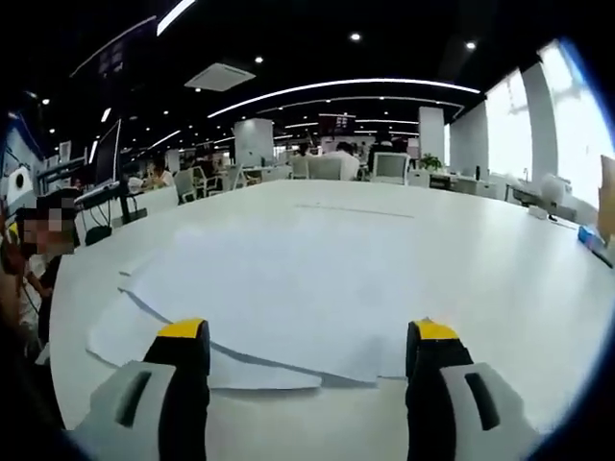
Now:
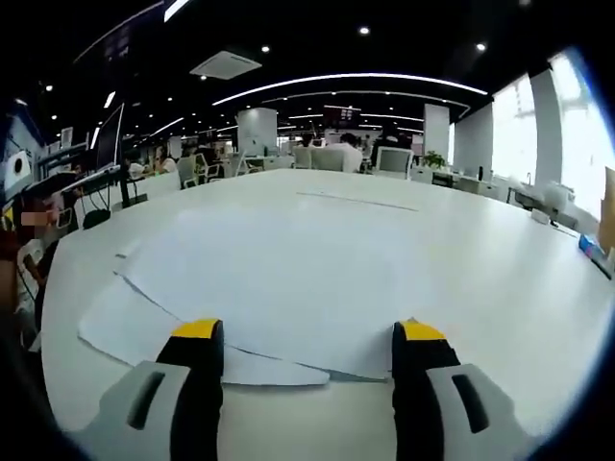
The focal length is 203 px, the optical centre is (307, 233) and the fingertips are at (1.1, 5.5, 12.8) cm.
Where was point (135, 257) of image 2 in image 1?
[138, 275]
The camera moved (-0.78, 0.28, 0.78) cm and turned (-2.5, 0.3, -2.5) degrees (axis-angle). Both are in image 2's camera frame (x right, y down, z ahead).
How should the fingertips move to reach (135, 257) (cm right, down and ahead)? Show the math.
In image 1: (138, 275)
Lens distortion: too large to triangulate
Depth by eye ≈ 18.9 cm
Right of the camera ≈ -22.3 cm
Down from the camera ≈ 3.1 cm
Offset = (right, down, depth) - fingertips = (-22.3, 3.1, 18.9) - (1.1, 5.5, 12.8) = (-23.4, -2.4, 6.1) cm
Between the fingers? no
